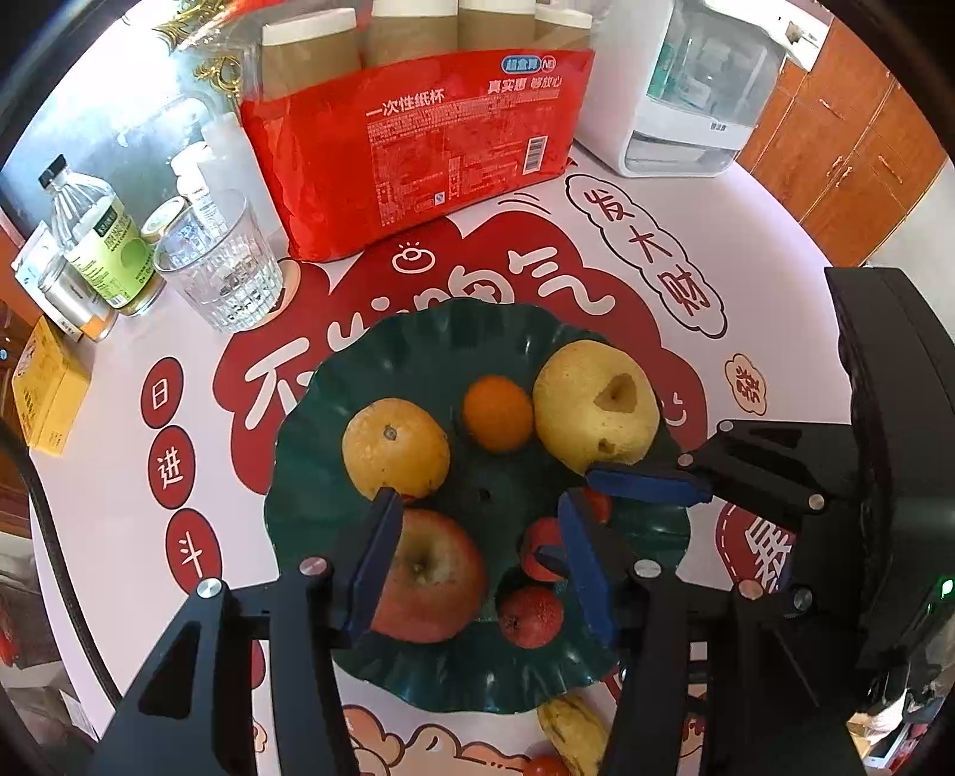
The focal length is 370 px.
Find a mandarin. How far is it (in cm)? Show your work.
Location: (498, 412)
Endpoints: (497, 376), (497, 453)
Size in pixels = 453 - 376 = 77 px
Physical size ~ 3.9 cm
Distance = focal length * physical size / size in pixels = 370 * 3.9 / 77 = 18.7 cm
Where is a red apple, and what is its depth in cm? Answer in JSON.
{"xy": [430, 576], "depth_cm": 13.9}
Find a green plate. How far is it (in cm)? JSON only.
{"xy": [417, 346], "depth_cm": 21.6}
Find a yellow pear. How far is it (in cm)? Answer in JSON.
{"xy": [595, 411], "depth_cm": 16.7}
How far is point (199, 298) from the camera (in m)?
0.199
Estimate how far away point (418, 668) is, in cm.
15.6
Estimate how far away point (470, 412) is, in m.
0.185
